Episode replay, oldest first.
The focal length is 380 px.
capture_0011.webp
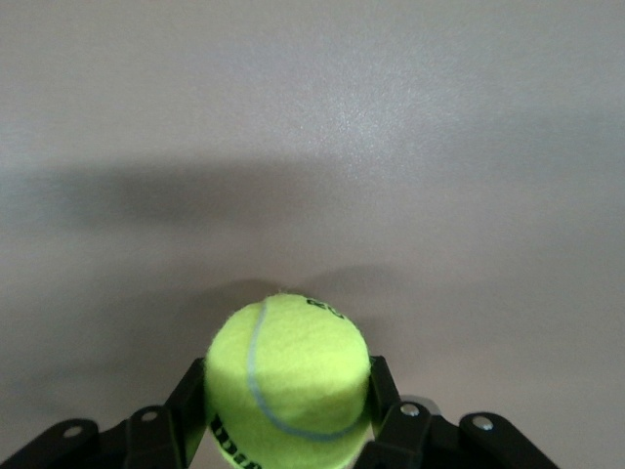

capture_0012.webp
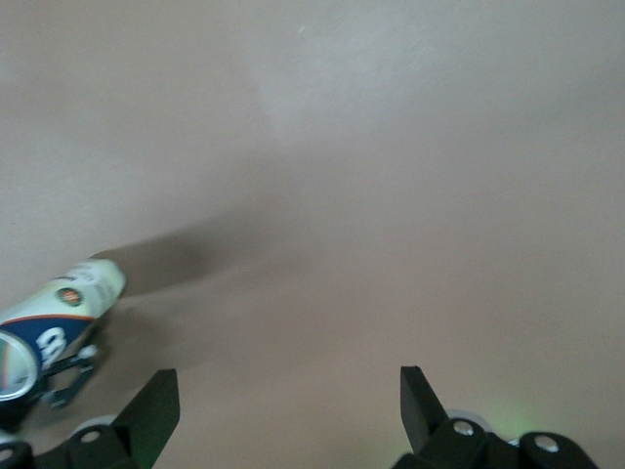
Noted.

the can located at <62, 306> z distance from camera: 41 cm.
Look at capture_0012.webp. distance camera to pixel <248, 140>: 50 cm.
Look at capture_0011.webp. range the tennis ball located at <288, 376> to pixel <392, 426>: 4 cm.
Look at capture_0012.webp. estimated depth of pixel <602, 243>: 56 cm.
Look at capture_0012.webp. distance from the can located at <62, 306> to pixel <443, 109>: 51 cm.
